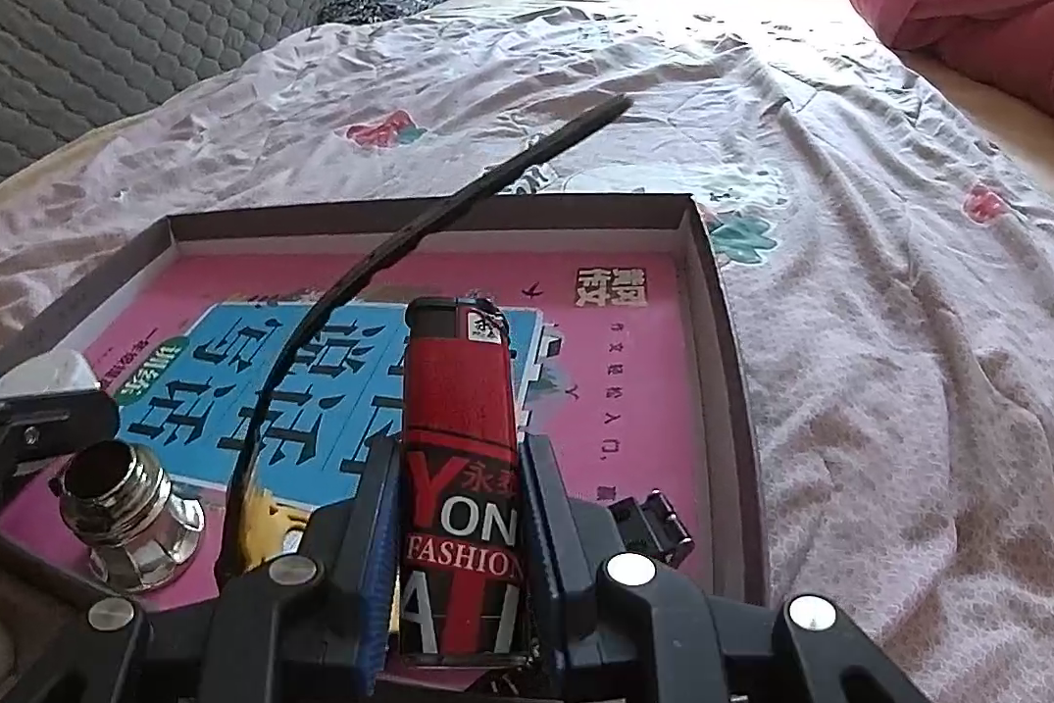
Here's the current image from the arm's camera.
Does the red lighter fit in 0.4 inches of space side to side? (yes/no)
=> No.
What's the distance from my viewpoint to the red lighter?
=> Roughly 4.2 inches.
